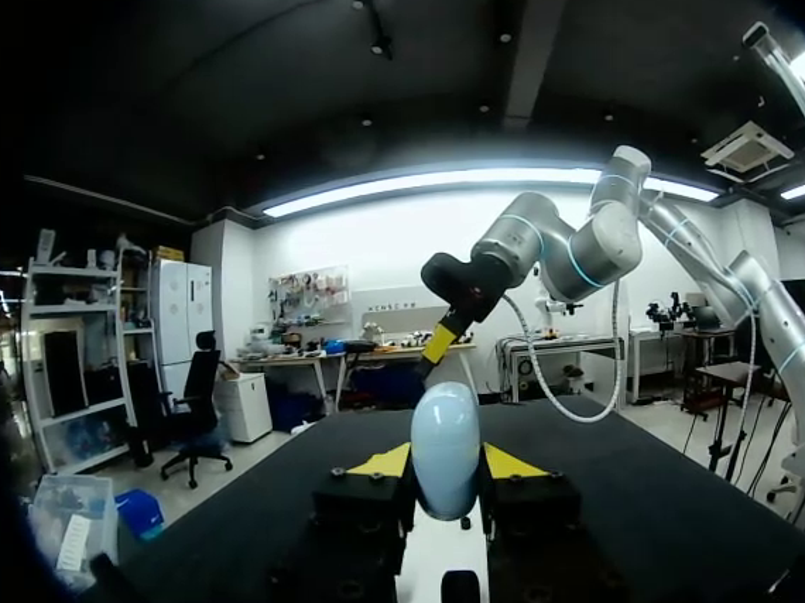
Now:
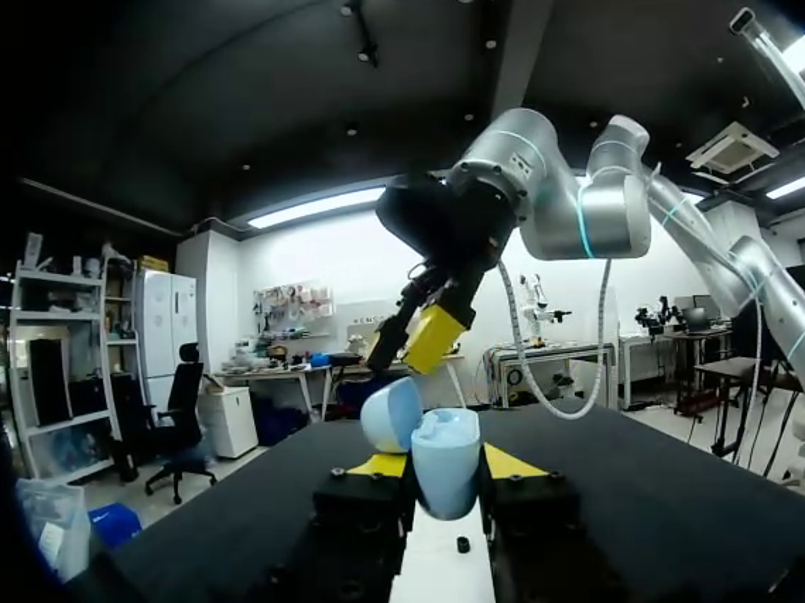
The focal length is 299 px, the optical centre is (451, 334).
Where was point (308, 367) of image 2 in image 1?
[323, 354]
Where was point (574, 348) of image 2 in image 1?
[585, 341]
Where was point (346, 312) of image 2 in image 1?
[361, 300]
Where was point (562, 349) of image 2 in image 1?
[573, 342]
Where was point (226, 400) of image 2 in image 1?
[242, 386]
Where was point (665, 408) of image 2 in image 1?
[672, 404]
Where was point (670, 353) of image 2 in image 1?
[679, 350]
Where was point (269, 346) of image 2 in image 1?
[284, 333]
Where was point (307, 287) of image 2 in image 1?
[322, 275]
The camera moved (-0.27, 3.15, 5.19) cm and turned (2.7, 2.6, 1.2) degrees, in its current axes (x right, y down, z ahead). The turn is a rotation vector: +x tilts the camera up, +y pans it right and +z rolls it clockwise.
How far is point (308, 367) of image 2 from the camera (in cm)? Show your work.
Same point in image 1: (323, 354)
Lens distortion: too large to triangulate
Depth ≈ 259.2 cm
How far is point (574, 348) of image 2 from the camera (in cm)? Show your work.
Same point in image 1: (585, 341)
Lens distortion: too large to triangulate
Depth ≈ 225.3 cm
